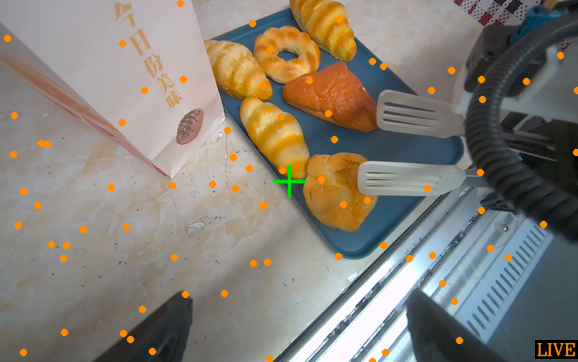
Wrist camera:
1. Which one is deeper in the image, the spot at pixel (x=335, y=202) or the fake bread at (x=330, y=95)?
the fake bread at (x=330, y=95)
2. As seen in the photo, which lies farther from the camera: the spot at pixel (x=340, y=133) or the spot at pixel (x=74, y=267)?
the spot at pixel (x=340, y=133)
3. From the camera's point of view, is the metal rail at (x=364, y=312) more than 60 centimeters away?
nope
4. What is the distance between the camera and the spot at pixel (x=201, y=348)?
22.3 centimeters
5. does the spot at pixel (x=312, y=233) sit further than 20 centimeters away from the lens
yep
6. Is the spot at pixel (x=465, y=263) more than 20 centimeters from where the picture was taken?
yep
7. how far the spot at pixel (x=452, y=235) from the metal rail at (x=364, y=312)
15.4 centimeters
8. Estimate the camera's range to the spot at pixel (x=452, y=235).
28.5 centimeters
